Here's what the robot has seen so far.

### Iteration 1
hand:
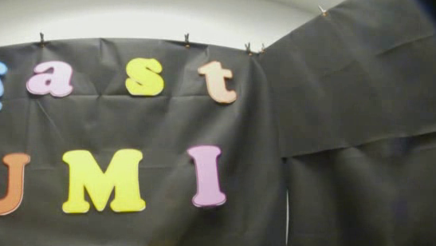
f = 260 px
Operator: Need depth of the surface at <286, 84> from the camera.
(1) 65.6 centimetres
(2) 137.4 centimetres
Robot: 2
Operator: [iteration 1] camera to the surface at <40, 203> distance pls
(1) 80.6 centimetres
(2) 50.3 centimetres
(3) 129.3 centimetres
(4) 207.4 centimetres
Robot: 1

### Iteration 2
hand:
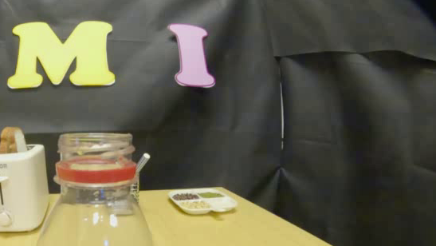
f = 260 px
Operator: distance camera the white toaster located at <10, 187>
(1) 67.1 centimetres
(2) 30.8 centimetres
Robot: 2
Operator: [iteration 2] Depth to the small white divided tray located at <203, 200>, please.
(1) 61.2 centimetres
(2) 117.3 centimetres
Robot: 1

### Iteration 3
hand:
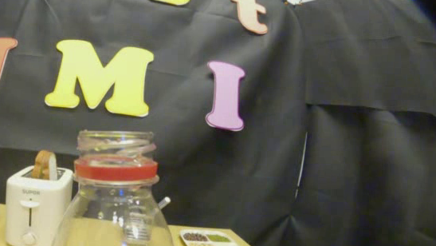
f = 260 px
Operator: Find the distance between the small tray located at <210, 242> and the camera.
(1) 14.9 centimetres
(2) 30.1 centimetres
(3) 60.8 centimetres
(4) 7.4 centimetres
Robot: 3

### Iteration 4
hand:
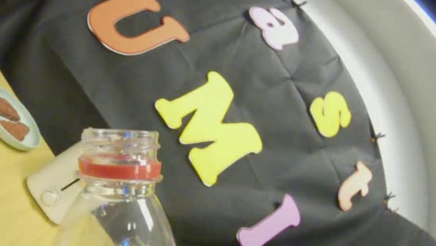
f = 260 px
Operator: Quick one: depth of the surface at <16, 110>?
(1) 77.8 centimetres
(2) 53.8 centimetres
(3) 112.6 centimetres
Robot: 2
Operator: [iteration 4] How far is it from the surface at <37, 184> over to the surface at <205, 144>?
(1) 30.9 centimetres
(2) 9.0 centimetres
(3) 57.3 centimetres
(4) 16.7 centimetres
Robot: 3
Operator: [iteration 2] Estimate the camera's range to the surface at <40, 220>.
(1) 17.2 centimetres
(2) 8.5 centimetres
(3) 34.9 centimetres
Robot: 3
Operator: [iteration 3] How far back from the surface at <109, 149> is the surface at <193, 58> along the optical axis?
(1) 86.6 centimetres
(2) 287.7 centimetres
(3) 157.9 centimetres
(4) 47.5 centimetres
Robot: 1
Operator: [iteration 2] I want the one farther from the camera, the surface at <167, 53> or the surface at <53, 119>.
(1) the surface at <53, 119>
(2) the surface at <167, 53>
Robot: 2
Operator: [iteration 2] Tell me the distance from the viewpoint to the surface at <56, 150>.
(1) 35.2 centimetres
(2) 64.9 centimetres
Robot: 2
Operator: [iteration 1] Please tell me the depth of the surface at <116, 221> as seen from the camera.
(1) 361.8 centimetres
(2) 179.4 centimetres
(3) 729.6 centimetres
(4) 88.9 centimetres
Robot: 4
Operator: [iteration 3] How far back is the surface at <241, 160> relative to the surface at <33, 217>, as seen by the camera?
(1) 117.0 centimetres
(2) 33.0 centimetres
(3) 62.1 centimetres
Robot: 3
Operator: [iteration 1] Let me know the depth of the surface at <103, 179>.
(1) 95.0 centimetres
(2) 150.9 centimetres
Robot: 1
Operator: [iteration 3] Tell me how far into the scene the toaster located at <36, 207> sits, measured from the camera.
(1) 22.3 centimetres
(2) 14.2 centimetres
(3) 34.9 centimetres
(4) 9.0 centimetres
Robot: 3
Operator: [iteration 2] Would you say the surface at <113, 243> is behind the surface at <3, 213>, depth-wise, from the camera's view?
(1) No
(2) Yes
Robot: 1
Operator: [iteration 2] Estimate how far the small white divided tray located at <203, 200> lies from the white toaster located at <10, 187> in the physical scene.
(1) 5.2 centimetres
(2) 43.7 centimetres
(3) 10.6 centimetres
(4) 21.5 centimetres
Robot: 2
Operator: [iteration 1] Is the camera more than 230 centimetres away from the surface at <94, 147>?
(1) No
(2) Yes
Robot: 1
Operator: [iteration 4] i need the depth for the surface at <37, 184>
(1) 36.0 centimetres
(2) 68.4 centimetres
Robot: 1
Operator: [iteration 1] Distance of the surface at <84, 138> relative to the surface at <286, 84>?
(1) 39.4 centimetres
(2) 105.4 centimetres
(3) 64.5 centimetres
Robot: 2
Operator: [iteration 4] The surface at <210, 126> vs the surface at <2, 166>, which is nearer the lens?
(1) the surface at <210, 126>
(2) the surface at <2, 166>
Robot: 2
